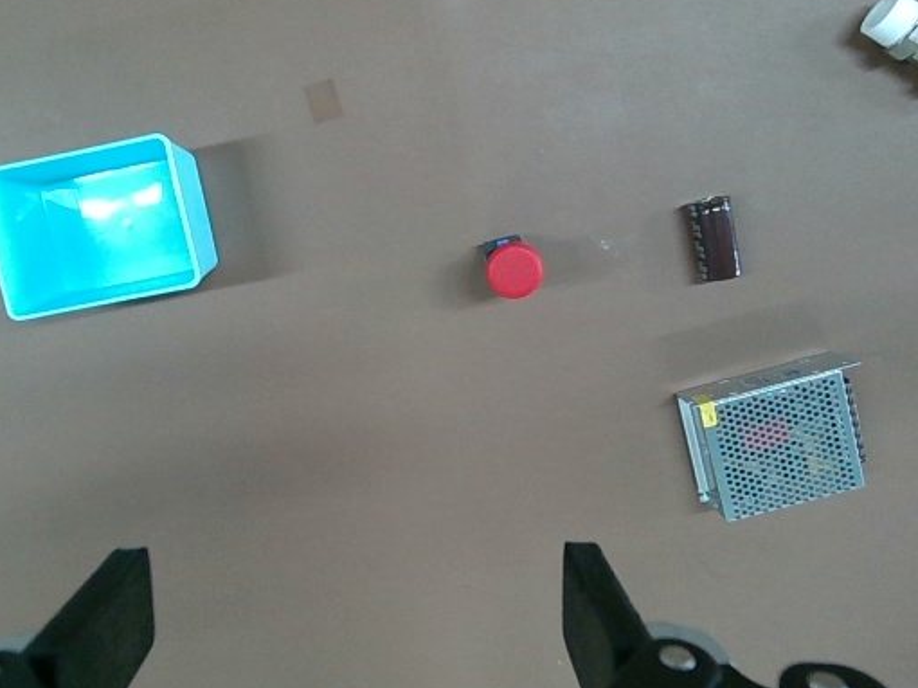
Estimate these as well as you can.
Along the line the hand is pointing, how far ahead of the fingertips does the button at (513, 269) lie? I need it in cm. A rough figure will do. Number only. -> 32
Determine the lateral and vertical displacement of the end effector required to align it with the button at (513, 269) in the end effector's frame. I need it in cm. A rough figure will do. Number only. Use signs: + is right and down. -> 8, -5
